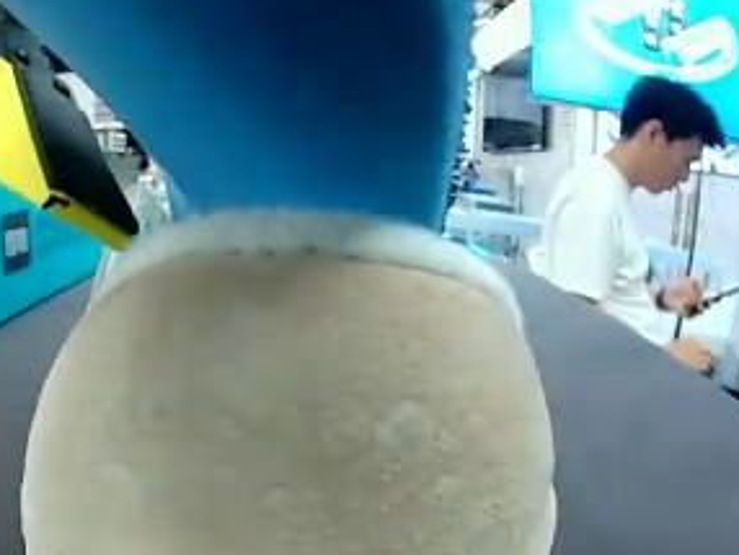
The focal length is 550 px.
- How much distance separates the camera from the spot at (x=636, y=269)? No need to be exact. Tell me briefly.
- 116 centimeters, roughly.
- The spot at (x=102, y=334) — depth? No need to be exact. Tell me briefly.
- About 6 centimeters.
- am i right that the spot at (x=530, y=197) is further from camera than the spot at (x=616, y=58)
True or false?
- true
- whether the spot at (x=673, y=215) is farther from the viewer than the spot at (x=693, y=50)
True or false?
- true
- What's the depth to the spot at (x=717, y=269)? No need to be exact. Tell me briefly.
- Its depth is about 219 centimeters.
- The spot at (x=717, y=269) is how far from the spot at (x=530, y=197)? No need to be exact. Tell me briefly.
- The distance is about 312 centimeters.
